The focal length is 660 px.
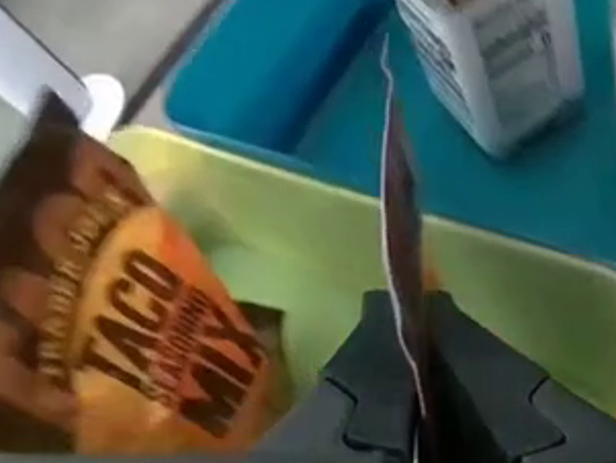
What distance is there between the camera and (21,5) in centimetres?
235.5

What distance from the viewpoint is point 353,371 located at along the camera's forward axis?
0.076m

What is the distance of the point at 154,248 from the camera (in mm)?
178

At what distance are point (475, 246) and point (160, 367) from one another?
0.281 ft

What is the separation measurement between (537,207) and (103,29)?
6.679 feet

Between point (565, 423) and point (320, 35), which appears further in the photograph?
point (320, 35)

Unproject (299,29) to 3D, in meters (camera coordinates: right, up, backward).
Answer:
(-0.003, 0.081, -0.266)

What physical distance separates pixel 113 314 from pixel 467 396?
0.377 feet

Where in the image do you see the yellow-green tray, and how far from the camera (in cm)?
(545, 277), 14.6 cm

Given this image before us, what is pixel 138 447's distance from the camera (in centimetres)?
16.8

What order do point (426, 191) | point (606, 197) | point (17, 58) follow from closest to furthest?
point (606, 197) < point (426, 191) < point (17, 58)

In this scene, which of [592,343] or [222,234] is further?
[222,234]

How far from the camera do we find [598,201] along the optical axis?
0.219 m

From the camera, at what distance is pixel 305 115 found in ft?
0.926

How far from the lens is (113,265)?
0.168 meters

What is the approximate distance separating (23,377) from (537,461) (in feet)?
0.394

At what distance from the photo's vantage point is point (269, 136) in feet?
0.885

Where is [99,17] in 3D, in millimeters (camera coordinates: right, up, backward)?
(-651, 671, -2095)
